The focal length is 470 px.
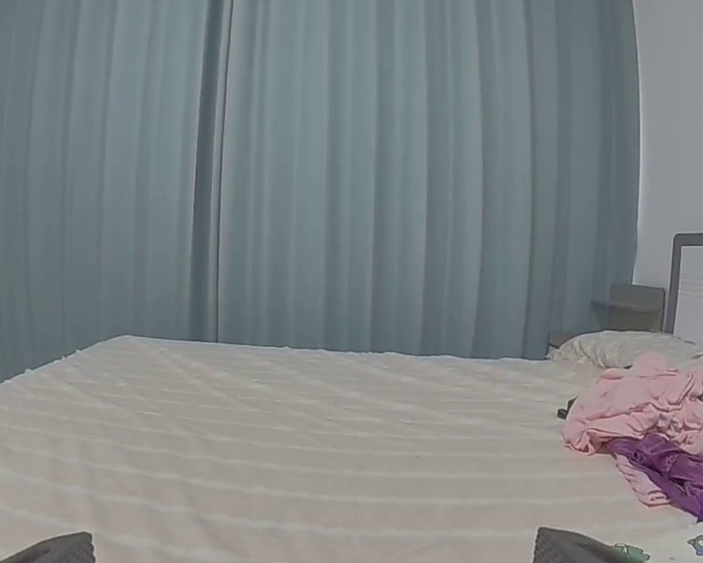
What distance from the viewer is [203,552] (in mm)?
431

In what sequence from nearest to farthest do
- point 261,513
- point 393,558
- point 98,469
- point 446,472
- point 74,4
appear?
point 393,558 < point 261,513 < point 98,469 < point 446,472 < point 74,4

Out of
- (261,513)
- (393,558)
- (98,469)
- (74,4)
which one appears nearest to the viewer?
(393,558)

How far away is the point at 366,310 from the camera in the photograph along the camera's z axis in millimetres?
1785

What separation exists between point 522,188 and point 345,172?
0.684 meters

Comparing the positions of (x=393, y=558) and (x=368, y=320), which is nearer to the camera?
(x=393, y=558)

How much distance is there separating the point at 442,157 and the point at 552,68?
0.626m

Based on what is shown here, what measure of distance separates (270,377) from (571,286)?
1357 mm

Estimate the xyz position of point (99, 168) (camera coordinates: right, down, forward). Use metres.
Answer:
(-1.020, -0.473, 1.743)

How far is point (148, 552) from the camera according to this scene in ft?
1.366

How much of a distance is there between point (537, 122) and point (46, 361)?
2.279 m

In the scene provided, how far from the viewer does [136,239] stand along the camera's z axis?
175.5 centimetres

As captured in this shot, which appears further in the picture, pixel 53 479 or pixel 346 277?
pixel 346 277

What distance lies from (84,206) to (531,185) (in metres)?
1.787

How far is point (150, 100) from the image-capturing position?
5.699 ft

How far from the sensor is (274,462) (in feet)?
2.185

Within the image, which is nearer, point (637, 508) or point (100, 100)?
point (637, 508)

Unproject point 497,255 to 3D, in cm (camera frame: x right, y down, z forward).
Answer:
(56.1, -10.1, 178.7)

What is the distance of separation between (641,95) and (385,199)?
3.943ft

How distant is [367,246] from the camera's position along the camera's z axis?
1780 millimetres

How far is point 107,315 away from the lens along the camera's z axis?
1.765m

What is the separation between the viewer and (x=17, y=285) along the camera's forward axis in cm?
176.4

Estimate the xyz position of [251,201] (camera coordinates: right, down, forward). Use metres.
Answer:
(-0.379, -0.310, 1.769)
